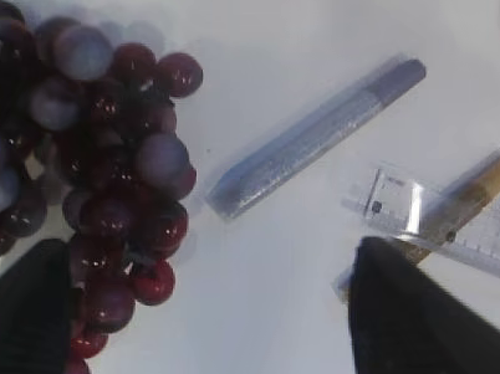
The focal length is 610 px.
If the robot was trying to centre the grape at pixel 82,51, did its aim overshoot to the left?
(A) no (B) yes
A
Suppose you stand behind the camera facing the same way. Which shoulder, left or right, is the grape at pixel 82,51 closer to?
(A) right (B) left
B
